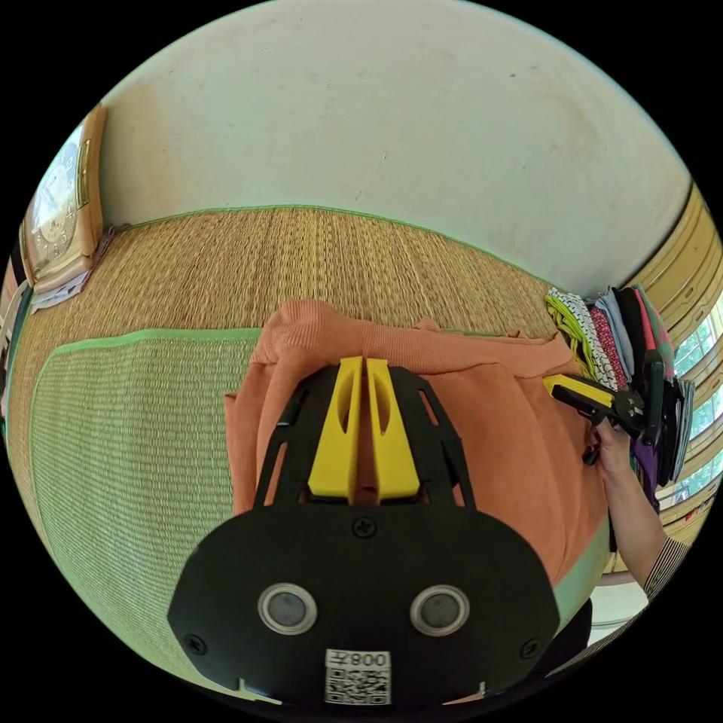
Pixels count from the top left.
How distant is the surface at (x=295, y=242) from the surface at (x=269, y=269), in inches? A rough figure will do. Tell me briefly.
Around 3 inches.

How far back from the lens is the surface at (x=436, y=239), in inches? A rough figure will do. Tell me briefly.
Approximately 15 inches.

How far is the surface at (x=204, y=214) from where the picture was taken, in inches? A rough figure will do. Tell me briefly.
Approximately 10 inches.

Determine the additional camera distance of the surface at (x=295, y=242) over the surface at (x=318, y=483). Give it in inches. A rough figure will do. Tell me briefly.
Looks like 8 inches.

